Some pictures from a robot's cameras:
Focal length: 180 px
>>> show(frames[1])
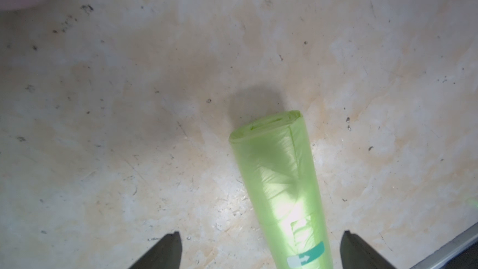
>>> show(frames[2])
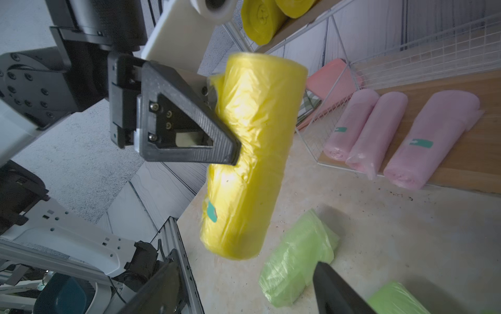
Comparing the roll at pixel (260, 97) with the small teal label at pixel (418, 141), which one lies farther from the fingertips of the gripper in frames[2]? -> the small teal label
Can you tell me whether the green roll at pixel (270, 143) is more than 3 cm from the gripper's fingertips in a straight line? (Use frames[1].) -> yes
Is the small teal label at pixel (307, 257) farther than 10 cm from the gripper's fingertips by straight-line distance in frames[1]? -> no
